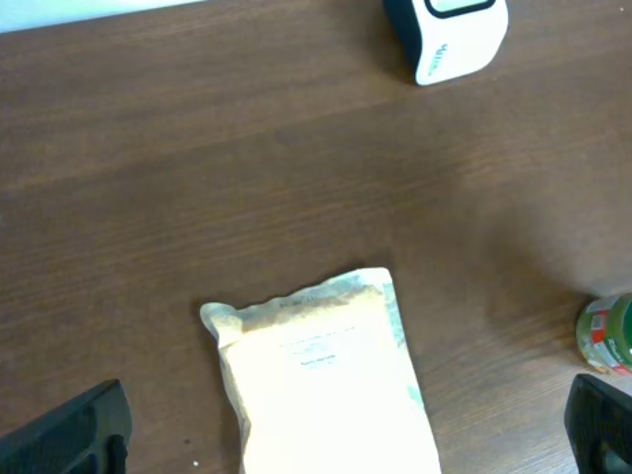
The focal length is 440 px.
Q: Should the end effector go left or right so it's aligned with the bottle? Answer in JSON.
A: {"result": "right"}
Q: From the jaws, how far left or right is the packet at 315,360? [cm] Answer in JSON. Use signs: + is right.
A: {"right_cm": -2.6}
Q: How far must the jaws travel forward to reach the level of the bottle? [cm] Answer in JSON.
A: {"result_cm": 18.7}
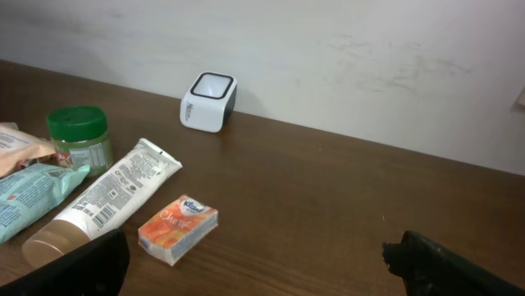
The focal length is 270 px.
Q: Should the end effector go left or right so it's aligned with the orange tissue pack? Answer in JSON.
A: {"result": "left"}
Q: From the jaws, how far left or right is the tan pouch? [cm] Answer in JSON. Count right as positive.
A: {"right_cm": -34.0}
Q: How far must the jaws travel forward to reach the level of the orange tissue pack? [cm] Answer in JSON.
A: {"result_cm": 15.2}
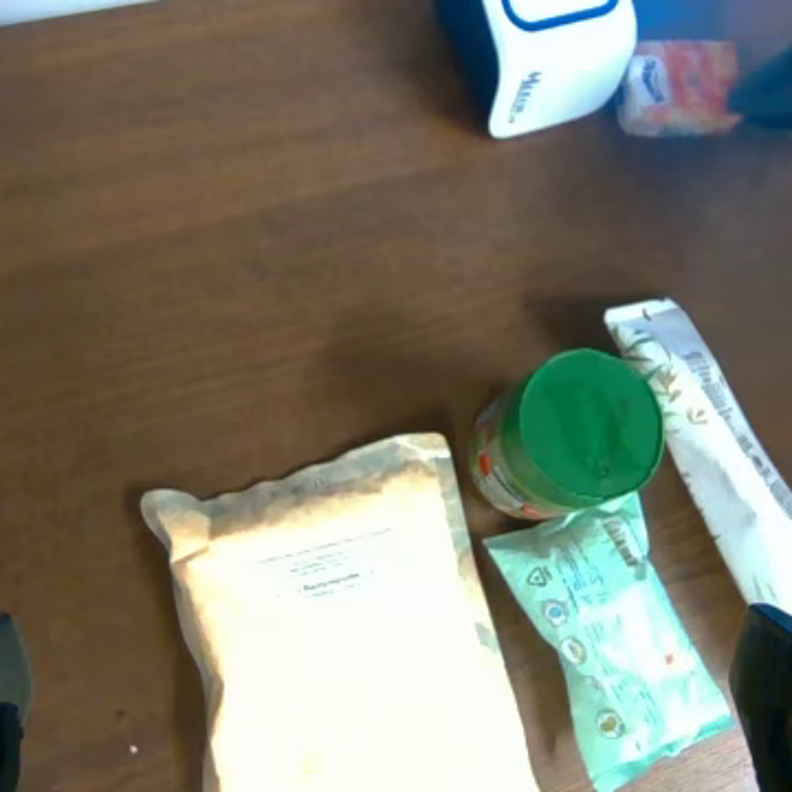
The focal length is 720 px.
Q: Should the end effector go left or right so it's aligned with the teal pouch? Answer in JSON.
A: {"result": "right"}
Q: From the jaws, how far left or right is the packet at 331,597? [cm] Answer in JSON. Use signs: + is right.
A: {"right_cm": -2.4}
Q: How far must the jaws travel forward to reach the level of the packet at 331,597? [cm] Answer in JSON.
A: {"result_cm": 18.1}
